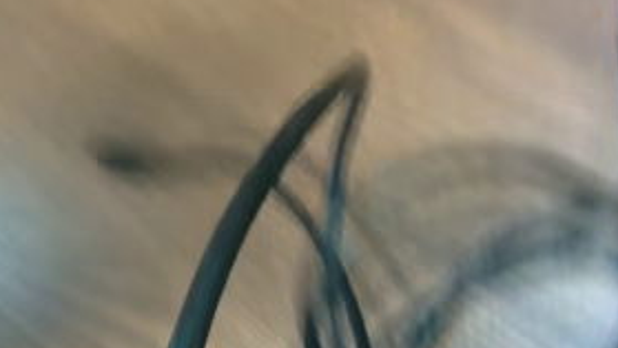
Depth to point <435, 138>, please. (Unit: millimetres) 281 millimetres
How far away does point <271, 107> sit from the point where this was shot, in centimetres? 31.8 centimetres
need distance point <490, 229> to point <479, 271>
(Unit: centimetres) 1.5 centimetres
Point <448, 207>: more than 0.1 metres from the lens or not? yes
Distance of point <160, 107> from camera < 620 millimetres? yes
